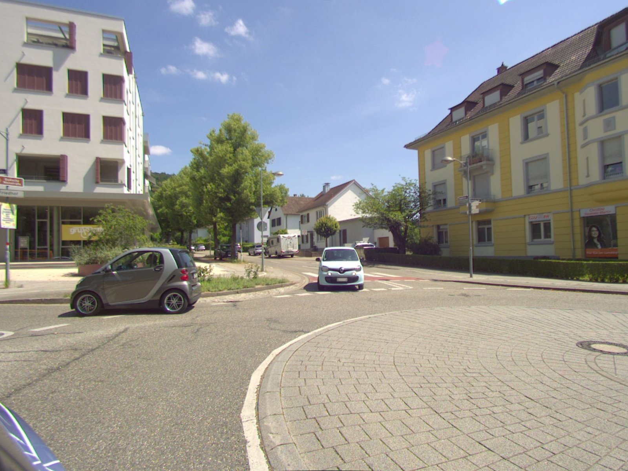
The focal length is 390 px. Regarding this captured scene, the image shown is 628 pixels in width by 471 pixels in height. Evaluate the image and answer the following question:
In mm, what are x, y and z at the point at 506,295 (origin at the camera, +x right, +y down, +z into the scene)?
(5999, 1829, 11966)

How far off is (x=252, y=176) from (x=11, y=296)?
23.6 m

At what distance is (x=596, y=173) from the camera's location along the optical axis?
20474 mm

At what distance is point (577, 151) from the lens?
21977 millimetres

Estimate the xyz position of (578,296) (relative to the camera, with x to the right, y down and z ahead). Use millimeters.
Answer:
(8254, 1845, 11886)

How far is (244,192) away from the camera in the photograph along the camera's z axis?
31572 mm

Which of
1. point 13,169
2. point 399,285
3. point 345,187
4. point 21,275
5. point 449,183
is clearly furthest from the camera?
point 345,187

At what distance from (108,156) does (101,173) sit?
3.04m

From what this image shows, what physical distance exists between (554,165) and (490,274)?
352 inches

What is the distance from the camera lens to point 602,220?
83.9 feet

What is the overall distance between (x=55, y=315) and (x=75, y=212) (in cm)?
2341

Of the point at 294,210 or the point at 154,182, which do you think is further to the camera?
the point at 294,210

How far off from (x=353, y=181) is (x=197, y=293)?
47372mm

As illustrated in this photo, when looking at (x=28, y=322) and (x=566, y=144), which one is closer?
(x=28, y=322)

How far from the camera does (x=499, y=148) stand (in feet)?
89.0

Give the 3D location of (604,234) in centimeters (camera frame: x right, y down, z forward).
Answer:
(1601, -5, 2091)

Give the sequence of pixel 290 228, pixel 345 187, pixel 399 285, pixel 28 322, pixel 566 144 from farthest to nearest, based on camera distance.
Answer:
pixel 290 228, pixel 345 187, pixel 566 144, pixel 399 285, pixel 28 322

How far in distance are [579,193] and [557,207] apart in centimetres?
152

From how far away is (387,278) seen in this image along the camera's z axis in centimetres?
1951

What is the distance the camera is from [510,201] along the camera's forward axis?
26.2 meters

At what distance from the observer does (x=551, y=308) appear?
9175 millimetres

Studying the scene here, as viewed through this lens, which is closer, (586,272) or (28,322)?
(28,322)

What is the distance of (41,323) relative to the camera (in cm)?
829
